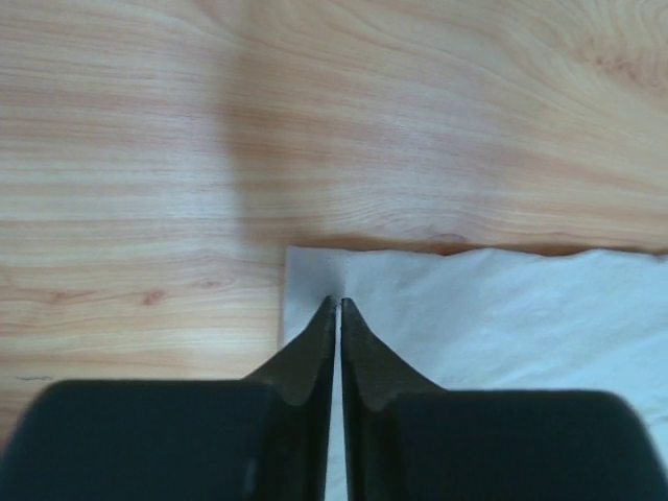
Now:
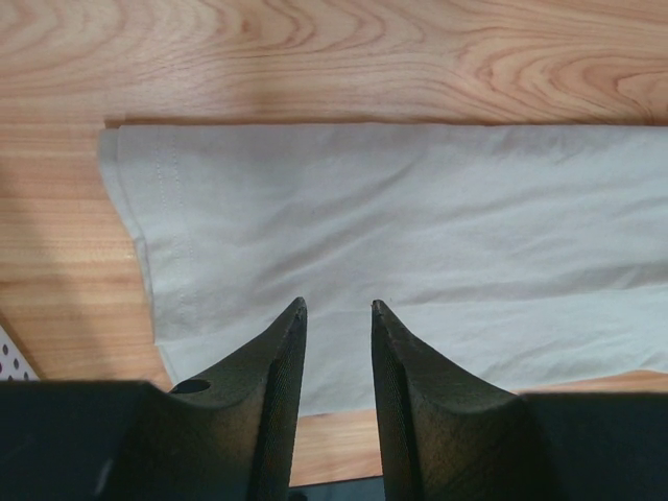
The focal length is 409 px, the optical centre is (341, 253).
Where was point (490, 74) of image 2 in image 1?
hidden
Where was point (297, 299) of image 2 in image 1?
on the gripper
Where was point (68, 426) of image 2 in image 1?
on the gripper
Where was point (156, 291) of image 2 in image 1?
out of view
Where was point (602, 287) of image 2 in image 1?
out of view
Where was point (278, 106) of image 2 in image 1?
hidden
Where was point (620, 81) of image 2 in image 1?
out of view
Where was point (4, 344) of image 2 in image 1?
out of view
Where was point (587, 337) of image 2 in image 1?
out of view
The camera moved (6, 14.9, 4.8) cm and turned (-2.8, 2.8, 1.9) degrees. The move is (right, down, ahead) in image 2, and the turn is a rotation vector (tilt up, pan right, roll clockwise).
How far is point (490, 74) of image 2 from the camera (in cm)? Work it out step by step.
In image 1: hidden, so can't triangulate
Estimated depth ~ 18.7 cm
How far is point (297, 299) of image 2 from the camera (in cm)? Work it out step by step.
In image 1: it moves with the camera, so can't triangulate
Estimated depth ~ 14.4 cm
